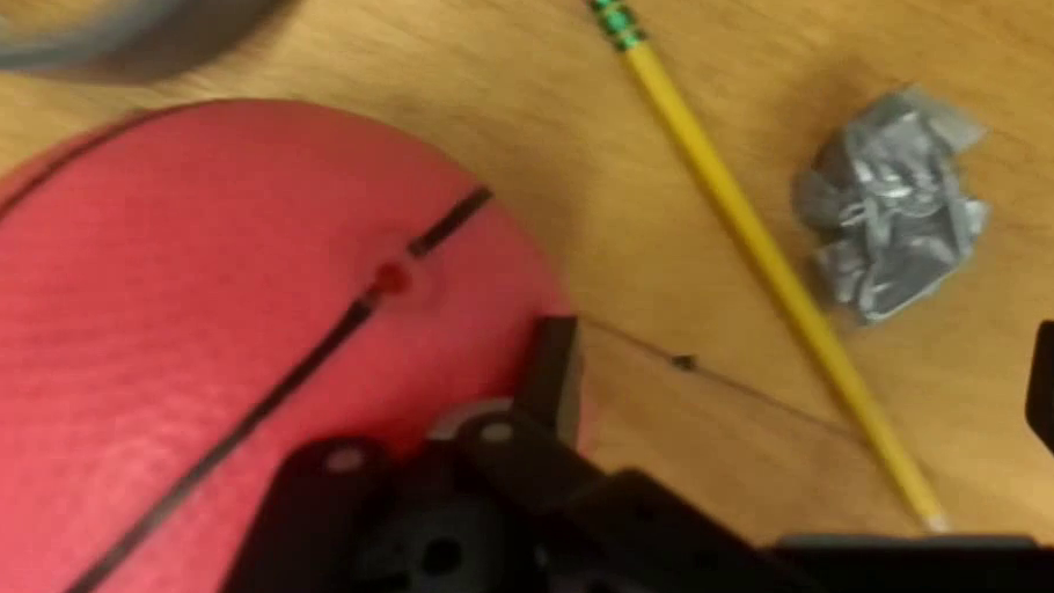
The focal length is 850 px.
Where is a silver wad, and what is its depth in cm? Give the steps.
Location: (883, 202)
Edges: (822, 274), (974, 123)
Span in pixels = √((974 - 822)² + (274 - 123)²) = 214 px
Real span ≈ 5.3 cm
Distance from the camera = focal length × real span / span in pixels = 850 × 5.3 / 214 = 21.1 cm
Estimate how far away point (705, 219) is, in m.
0.23
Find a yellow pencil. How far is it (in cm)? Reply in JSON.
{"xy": [615, 20], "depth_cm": 20.7}
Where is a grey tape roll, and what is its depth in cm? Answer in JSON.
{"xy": [183, 14], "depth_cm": 16.0}
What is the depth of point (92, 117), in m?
0.20
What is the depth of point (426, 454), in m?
0.12
